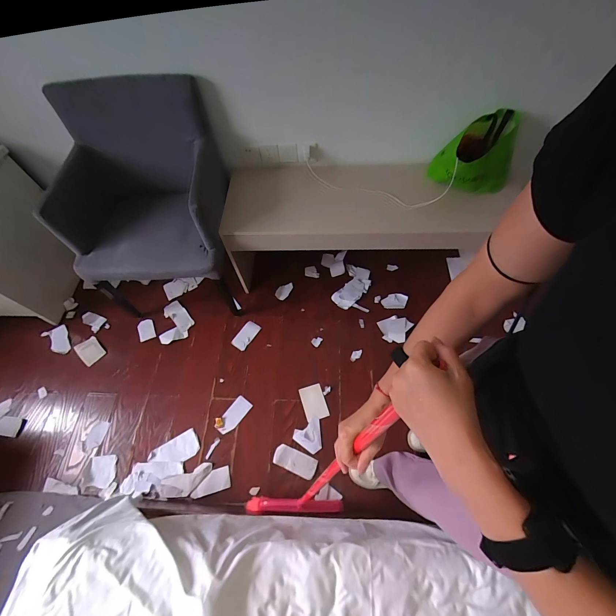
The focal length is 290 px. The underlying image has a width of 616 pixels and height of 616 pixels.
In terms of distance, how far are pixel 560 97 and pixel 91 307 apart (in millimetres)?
2325

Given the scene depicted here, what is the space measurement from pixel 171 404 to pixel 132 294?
0.642 meters

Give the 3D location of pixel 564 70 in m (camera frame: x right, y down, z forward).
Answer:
(0.901, -0.833, 1.030)

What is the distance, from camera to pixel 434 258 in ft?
5.331

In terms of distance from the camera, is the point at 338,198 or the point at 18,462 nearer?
the point at 338,198

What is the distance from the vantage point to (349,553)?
0.708 metres

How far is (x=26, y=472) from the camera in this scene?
123.9 cm

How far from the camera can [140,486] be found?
117.8 centimetres

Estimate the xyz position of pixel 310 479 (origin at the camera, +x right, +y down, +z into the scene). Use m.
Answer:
(0.008, 0.684, 1.172)

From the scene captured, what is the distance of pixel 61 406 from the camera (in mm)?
1395

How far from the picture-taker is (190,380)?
1.398m

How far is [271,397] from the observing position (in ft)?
4.377

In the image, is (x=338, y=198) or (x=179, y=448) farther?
(x=179, y=448)

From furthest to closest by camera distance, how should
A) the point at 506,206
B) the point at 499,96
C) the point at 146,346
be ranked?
1. the point at 146,346
2. the point at 506,206
3. the point at 499,96

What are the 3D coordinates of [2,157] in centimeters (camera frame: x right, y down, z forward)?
(-132.5, -65.1, 127.3)

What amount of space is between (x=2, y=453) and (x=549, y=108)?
2641mm

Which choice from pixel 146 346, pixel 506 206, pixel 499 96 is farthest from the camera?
pixel 146 346

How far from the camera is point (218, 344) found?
1493mm

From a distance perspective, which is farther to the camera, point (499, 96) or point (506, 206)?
point (506, 206)

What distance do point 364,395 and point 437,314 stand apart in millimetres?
983

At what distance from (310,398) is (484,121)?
4.234 ft

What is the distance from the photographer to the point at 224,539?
0.775 metres

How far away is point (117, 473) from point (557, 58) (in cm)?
225.3
